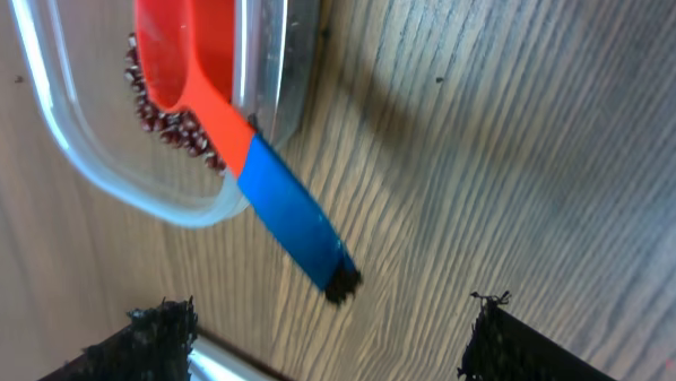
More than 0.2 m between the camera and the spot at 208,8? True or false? False.
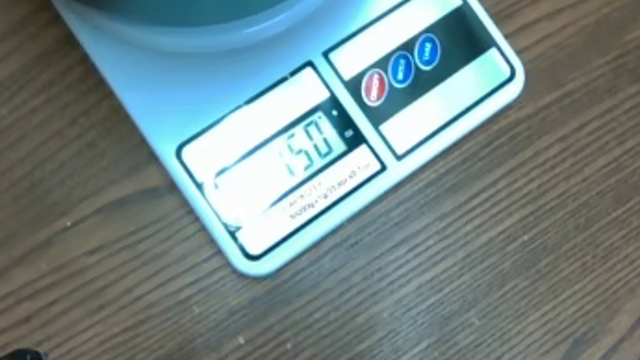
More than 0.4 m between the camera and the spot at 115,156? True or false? False.
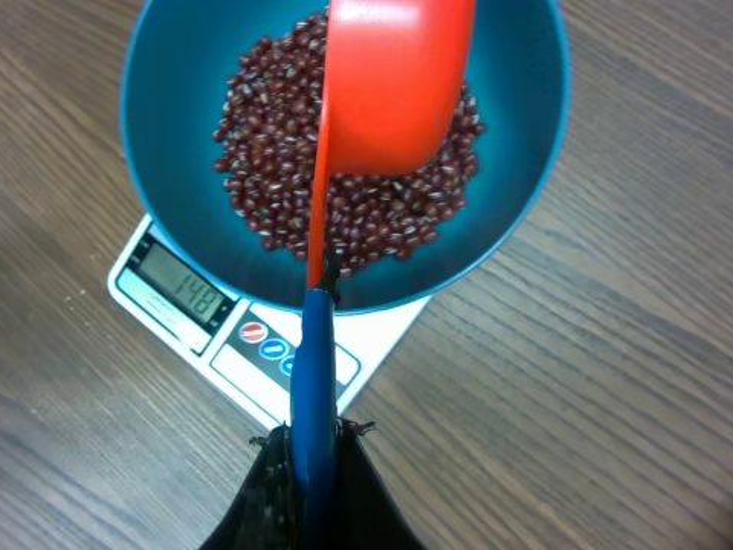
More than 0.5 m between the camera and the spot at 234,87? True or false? False.
